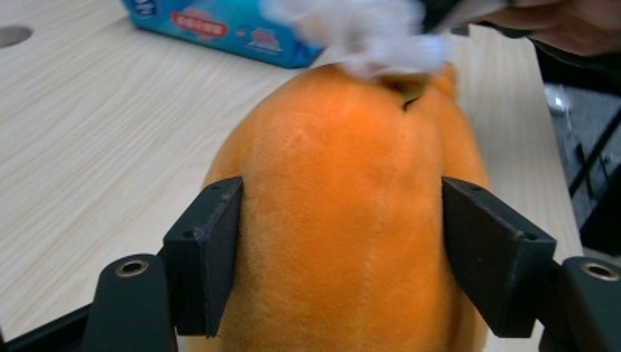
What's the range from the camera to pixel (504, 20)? The depth is 7.1 in.
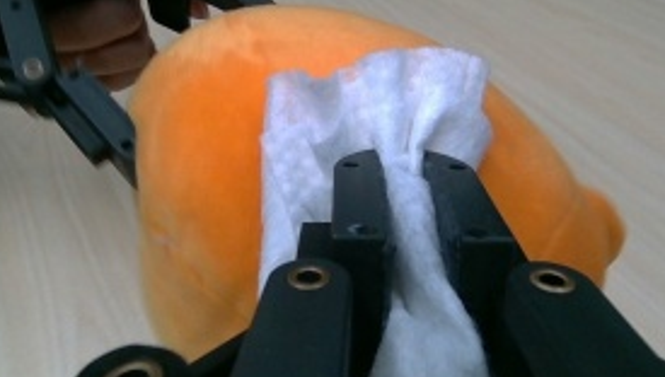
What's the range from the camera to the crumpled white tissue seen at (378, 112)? The depth is 4.7 in.
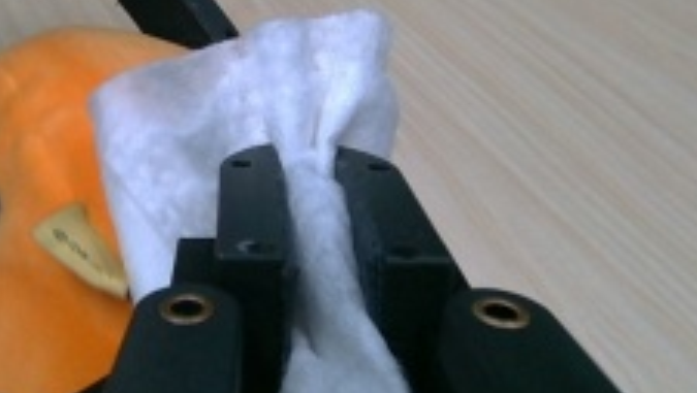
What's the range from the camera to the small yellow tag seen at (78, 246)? The depth is 3.7 in.
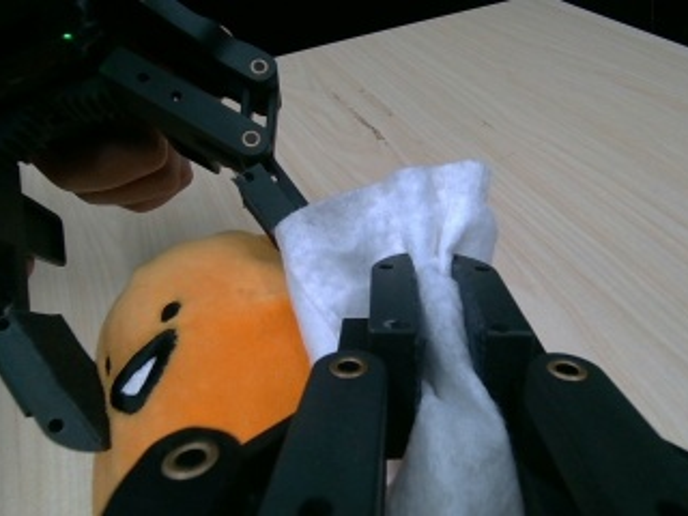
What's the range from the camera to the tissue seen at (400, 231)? The depth is 4.6 in.
